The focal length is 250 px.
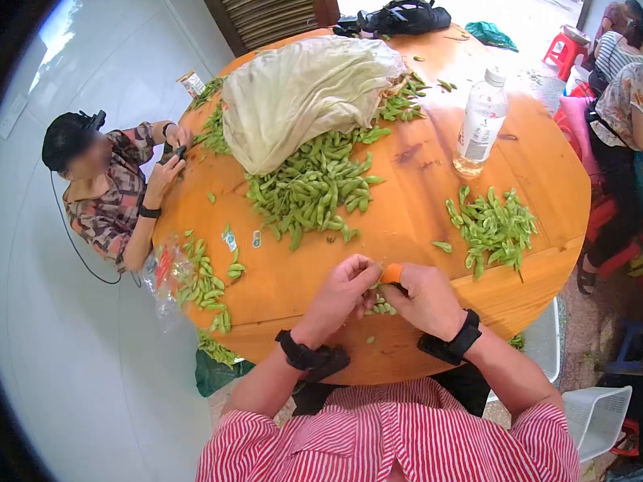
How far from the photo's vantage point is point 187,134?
0.567 m

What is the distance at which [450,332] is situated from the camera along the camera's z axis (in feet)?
0.863

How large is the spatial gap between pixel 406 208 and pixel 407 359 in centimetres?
24.9

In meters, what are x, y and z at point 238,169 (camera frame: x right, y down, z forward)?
(-0.194, -0.160, 0.537)

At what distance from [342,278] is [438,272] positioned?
0.409 ft

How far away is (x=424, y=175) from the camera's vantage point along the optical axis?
41.9 cm

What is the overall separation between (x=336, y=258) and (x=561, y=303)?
4.158 feet

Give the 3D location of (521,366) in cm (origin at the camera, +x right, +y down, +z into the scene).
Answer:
(24.6, 16.3, 21.3)

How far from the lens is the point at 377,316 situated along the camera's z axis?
363mm

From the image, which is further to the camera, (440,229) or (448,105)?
(448,105)

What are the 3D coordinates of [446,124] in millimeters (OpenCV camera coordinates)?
(255, -248, 441)

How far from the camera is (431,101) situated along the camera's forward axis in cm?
47.1

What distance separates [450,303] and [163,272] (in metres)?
0.511

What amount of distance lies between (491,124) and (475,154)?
6.8 cm

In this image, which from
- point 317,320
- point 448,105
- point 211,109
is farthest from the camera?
point 211,109

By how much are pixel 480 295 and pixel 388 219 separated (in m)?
0.199

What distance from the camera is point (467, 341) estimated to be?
24.5 cm

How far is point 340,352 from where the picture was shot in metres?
0.353

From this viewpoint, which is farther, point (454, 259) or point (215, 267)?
point (215, 267)

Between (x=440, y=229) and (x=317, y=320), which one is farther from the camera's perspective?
(x=440, y=229)

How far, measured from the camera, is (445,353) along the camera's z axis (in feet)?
0.924

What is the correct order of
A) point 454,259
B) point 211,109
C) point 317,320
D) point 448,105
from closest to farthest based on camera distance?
point 317,320, point 454,259, point 448,105, point 211,109

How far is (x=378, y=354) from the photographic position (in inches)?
13.70
